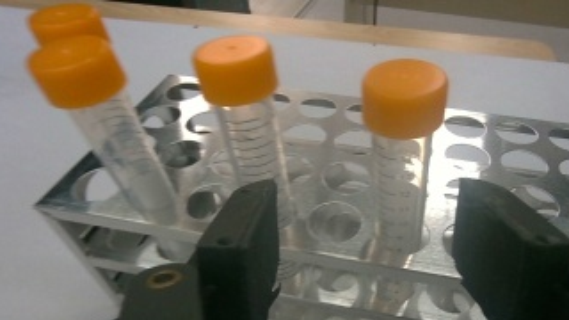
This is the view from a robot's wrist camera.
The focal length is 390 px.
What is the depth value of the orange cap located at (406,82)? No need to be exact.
9 centimetres
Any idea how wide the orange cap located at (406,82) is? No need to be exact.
2 centimetres
